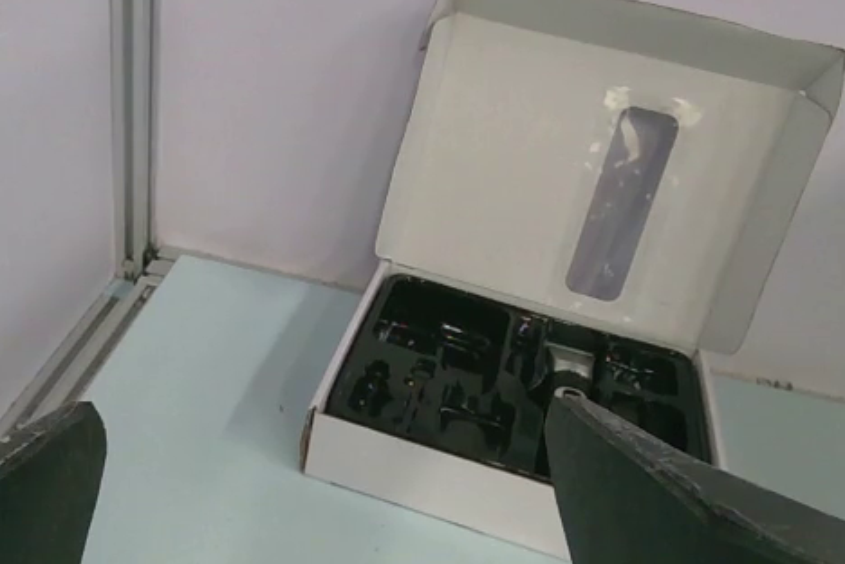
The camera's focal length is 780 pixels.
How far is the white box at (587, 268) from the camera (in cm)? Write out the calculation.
True size ≈ 28.8 cm
Endpoints: (384, 206), (750, 318)
Size in the image = √((750 − 384)² + (318 − 206)²) = 383 px
Distance from the camera = focal length × true size / size in the image = 780 × 28.8 / 383 = 58.7 cm
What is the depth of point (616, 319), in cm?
63.5
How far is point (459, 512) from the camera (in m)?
0.51
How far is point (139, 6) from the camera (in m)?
0.63
